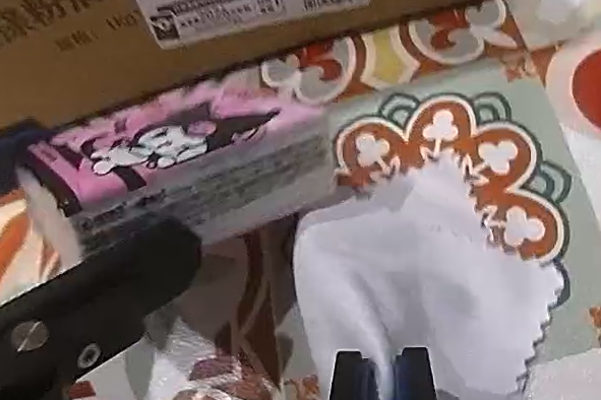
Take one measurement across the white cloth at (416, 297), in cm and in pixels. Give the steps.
True span ~ 6.3 cm
Endpoints: (294, 270), (544, 325)
Span in the image = sqrt((544 - 294)**2 + (325 - 270)**2) = 256 px
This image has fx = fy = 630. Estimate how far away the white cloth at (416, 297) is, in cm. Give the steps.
Depth = focal length * true span / span in the image = 630 * 6.3 / 256 = 15.5 cm
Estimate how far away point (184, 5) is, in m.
0.18
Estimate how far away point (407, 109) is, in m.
0.19
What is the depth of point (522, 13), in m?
0.20
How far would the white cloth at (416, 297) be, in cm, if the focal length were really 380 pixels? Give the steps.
Depth = focal length * true span / span in the image = 380 * 6.3 / 256 = 9.4 cm
